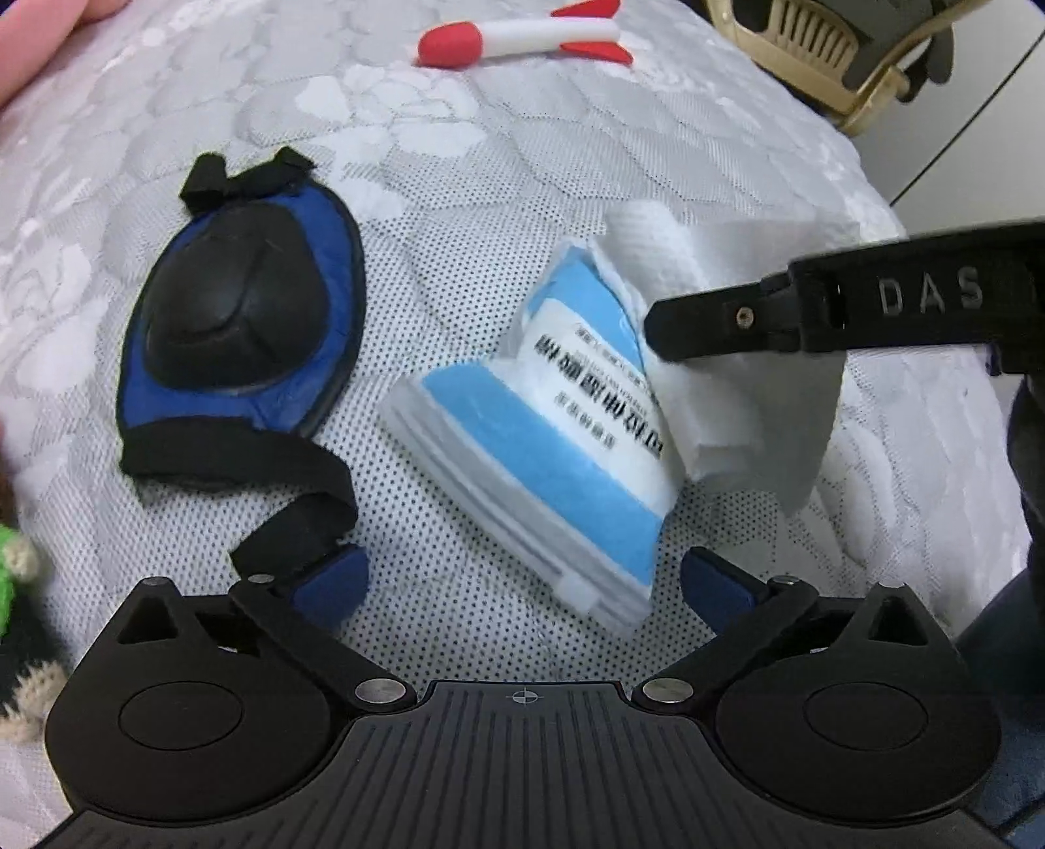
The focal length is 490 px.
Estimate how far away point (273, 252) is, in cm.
13.6
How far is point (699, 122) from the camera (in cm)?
27.9
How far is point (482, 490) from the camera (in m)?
0.134
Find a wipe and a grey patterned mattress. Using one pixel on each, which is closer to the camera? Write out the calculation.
Wipe: pixel (549, 440), depth ~ 13.5 cm
Grey patterned mattress: pixel (462, 178), depth ~ 19.7 cm
Comparison: 13.5 < 19.7
Answer: wipe
